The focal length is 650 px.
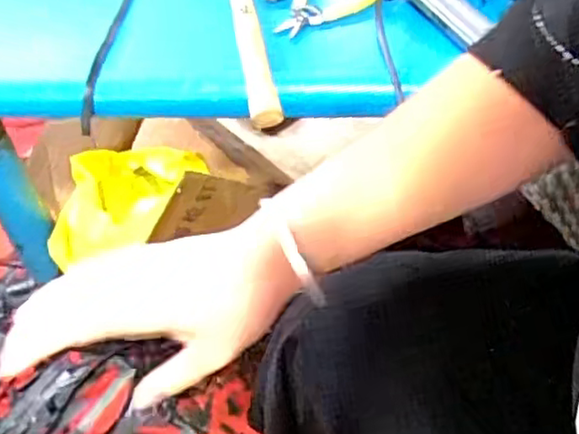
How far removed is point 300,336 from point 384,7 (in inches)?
15.04

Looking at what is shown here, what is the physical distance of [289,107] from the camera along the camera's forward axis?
2.056ft

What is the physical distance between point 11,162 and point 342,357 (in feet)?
1.793

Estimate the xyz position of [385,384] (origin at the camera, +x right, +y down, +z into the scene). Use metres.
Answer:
(0.067, 0.113, 0.440)

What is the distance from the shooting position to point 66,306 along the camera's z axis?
383 millimetres

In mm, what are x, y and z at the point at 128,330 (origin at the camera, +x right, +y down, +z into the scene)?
(-85, 60, 358)

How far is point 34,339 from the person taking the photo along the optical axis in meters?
0.371

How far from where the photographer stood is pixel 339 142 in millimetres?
1051

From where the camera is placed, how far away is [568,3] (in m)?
0.334

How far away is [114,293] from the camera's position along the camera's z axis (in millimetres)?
380

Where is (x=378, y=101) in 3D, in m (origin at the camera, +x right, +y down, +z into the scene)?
(0.086, -0.110, 0.607)

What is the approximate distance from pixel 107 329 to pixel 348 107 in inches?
13.31

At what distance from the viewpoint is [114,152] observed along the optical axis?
0.991 meters

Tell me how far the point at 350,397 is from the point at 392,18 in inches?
15.74

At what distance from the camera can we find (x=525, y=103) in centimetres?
36.6

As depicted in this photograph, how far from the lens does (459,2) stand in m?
0.661
